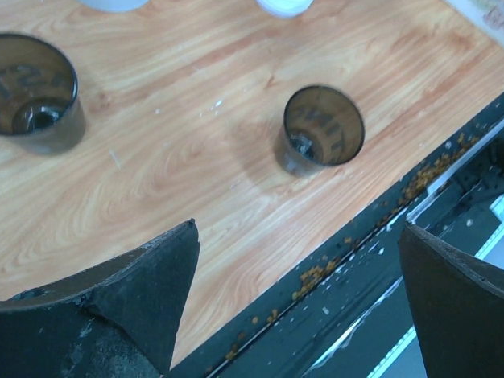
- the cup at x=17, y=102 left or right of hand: left
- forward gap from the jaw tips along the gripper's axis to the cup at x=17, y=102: 19.3 cm
